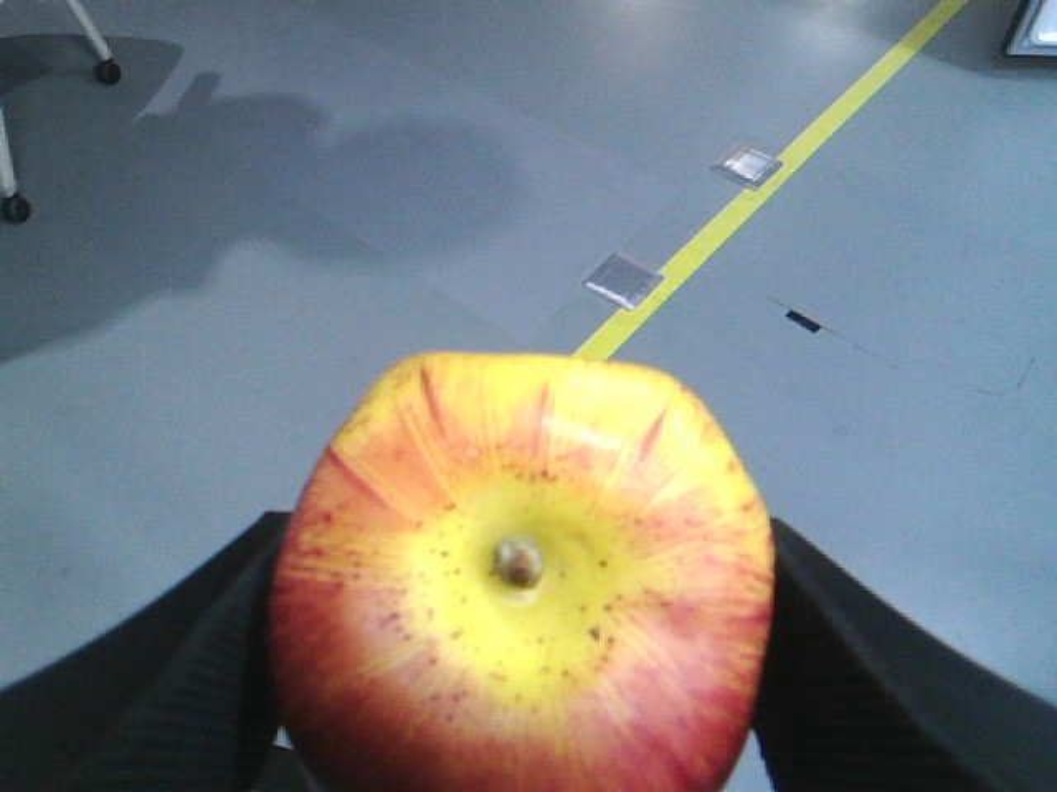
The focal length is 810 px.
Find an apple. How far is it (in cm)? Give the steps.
Pixel: (522, 593)
Edge pixels: (276, 572), (772, 572)
Apparent size = 772 − 276 = 496 px
True size ≈ 6.4 cm
Distance from the camera = focal length × true size / apparent size = 810 × 6.4 / 496 = 10.5 cm
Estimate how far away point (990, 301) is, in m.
1.53
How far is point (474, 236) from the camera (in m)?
1.70
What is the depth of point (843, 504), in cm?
128.3
